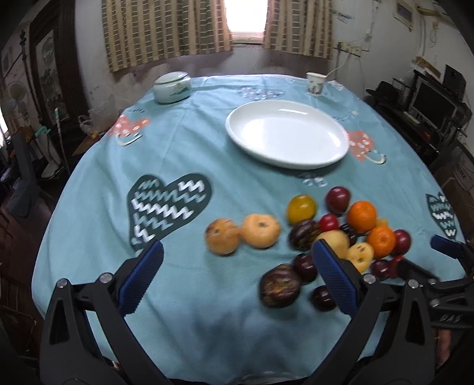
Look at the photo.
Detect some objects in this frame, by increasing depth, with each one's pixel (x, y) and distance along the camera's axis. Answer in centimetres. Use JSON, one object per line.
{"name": "yellow fruit", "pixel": [361, 255], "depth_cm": 16.0}
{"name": "yellow fruit", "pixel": [338, 240], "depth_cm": 16.7}
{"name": "light orange round fruit", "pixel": [382, 238], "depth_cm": 16.8}
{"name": "yellow fruit", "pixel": [222, 236], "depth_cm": 18.8}
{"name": "yellow fruit", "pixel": [259, 231], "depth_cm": 19.4}
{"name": "light orange round fruit", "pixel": [361, 216], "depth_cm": 19.7}
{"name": "light orange round fruit", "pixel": [379, 221], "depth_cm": 20.0}
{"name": "yellow fruit", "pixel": [300, 208], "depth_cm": 20.8}
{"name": "white oval plate", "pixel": [289, 134], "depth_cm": 36.3}
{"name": "white ceramic lidded jar", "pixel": [174, 86], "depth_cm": 47.9}
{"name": "white paper cup", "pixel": [315, 81], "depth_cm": 51.7}

